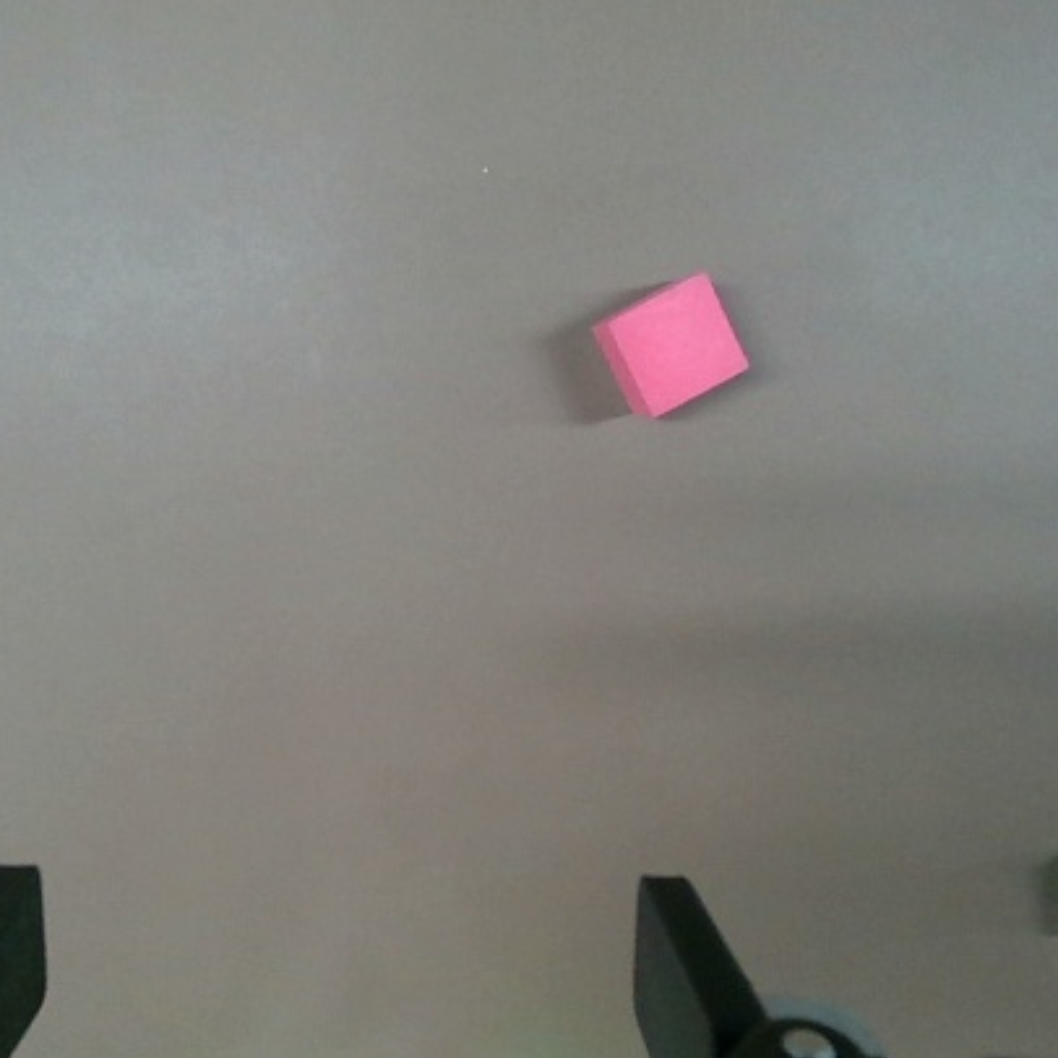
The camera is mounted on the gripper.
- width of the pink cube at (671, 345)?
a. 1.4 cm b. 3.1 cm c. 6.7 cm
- c.
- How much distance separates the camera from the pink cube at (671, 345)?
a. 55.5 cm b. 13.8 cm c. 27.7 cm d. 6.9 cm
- a.
